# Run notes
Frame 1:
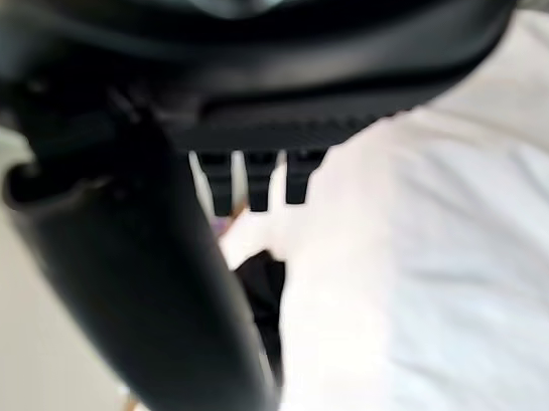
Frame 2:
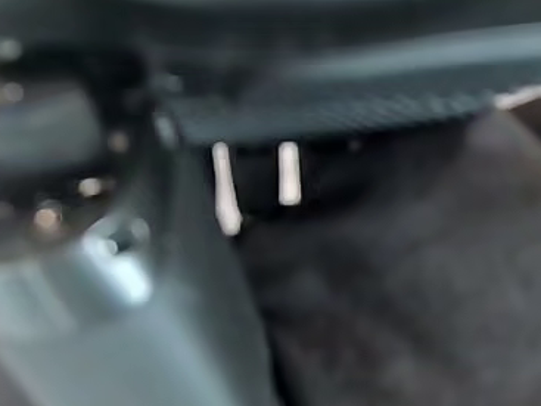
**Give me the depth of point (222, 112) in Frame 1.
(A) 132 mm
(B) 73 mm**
(B) 73 mm

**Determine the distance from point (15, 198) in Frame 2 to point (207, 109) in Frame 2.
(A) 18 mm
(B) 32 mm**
(B) 32 mm

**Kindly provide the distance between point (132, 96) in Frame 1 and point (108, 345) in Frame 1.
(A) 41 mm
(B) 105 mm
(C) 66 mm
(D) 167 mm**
(C) 66 mm

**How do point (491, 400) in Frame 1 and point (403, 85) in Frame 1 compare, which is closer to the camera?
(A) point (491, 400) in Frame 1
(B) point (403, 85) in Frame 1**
(B) point (403, 85) in Frame 1

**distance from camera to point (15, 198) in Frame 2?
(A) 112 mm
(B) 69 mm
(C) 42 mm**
(B) 69 mm

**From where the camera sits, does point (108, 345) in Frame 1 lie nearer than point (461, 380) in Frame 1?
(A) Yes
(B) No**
(A) Yes

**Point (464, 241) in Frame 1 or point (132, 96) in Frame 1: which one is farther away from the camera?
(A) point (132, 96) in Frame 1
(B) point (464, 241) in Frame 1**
(B) point (464, 241) in Frame 1

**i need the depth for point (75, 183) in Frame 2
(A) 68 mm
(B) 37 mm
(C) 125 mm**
(A) 68 mm

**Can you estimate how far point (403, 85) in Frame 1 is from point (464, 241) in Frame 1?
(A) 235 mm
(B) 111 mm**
(A) 235 mm

